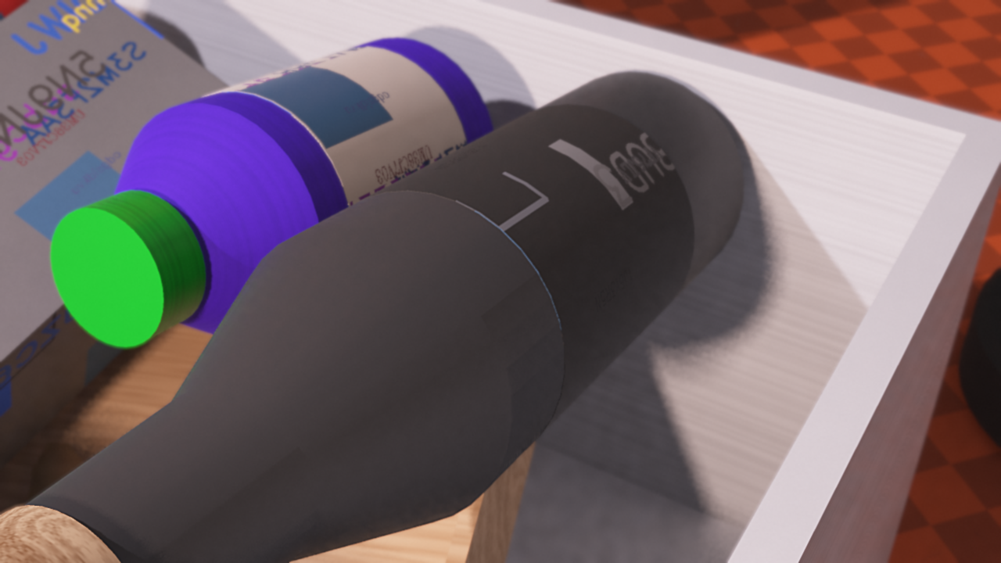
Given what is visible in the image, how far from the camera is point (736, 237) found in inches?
14.24

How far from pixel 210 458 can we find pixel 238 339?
0.03 metres

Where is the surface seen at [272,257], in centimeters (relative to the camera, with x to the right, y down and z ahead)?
(-4.1, -0.4, 23.3)

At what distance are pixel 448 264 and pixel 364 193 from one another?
0.07 metres

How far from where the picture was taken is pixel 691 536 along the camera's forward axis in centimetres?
42.6

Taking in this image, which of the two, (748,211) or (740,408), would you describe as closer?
(748,211)

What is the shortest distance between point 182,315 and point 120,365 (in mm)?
131

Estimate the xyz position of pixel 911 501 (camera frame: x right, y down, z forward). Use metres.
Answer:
(0.141, 0.075, 0.442)

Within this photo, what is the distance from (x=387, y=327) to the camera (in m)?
0.21

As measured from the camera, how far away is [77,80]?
349 millimetres

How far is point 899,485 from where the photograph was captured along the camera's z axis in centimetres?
35.3

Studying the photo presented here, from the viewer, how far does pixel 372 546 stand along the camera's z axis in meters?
0.33

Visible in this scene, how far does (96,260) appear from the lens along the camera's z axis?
26.2 cm

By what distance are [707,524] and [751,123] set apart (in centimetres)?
15.3

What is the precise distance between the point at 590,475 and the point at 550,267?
0.21 meters

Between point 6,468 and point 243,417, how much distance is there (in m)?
0.20

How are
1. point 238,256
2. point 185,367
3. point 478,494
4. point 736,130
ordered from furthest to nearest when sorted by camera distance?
point 185,367 > point 736,130 > point 238,256 > point 478,494

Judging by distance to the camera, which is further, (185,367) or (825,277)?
(185,367)

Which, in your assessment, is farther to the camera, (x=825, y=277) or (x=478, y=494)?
(x=825, y=277)

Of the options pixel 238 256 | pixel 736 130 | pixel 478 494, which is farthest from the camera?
pixel 736 130

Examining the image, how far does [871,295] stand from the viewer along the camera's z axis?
13.75 inches

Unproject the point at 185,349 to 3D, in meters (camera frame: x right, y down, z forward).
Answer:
(-0.095, 0.021, 0.389)

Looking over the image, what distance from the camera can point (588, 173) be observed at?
0.28 metres
